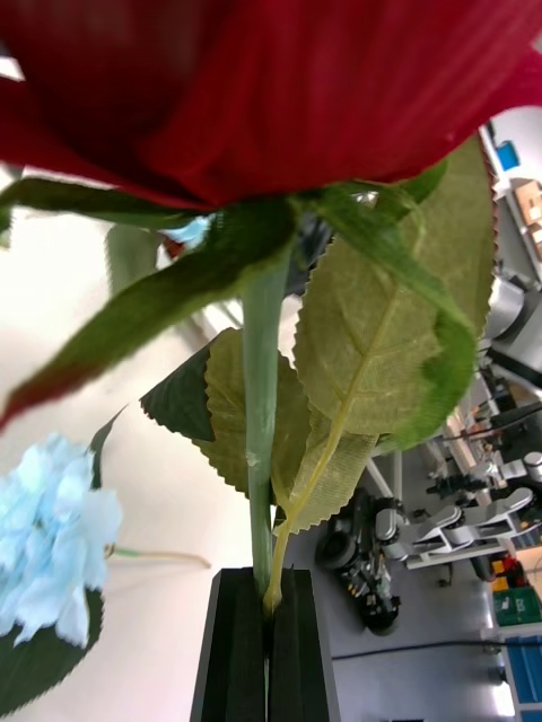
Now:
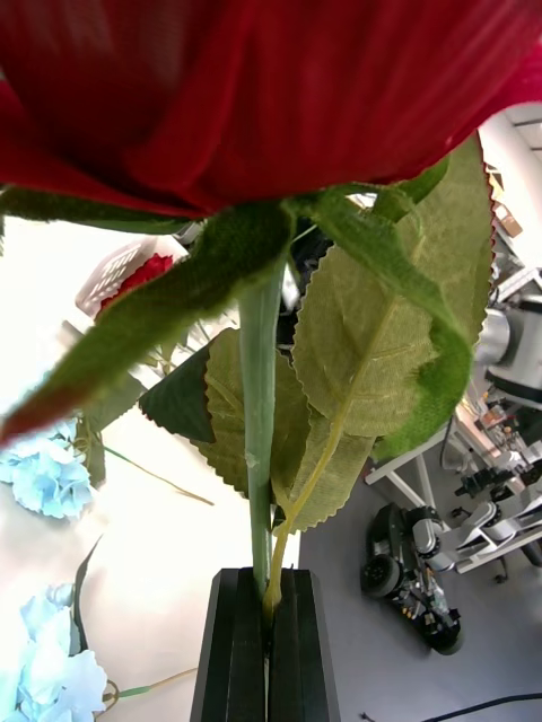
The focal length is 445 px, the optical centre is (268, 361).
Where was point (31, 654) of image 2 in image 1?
[54, 483]
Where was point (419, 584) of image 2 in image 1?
[369, 567]
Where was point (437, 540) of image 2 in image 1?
[397, 531]
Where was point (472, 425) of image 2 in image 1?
[458, 433]
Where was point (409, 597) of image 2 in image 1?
[357, 576]
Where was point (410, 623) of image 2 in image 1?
[352, 599]
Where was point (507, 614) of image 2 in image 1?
[442, 615]
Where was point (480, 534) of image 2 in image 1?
[439, 534]
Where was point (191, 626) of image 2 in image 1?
[179, 520]
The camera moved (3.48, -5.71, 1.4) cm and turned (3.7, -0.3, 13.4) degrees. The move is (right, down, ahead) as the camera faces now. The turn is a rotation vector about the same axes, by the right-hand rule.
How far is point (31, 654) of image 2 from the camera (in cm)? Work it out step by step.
Same point in image 1: (54, 483)
Lens distortion: too large to triangulate
Depth by eye ≈ 29.3 cm
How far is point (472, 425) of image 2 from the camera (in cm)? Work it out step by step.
Same point in image 1: (458, 433)
Lens distortion: small
Corrected for the turn = (458, 433) rotated by (-3.7, 0.3, -13.4) degrees = (478, 416)
Disparity in y = 416 - 425 = -9 px, too small to triangulate
Depth by eye ≈ 274.3 cm
